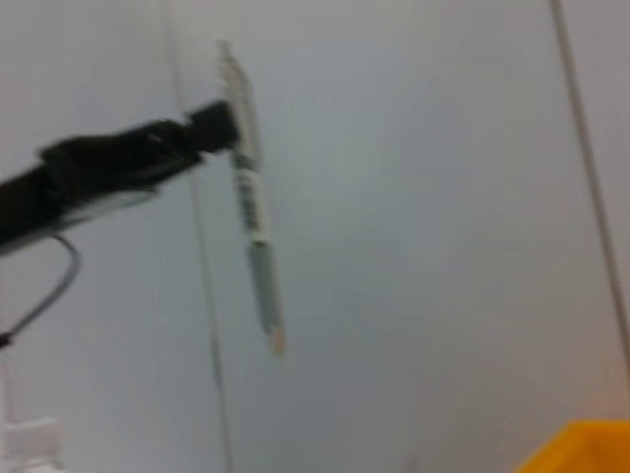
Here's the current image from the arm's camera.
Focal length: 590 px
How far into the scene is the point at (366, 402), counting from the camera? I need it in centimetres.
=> 54.1 cm
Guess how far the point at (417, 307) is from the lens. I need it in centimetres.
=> 51.4 cm
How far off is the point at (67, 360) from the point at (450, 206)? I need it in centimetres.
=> 53.5 cm
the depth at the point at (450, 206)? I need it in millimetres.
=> 498 mm
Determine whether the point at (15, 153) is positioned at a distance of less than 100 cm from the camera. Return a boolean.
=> True
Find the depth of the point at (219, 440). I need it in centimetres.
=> 63.4 cm
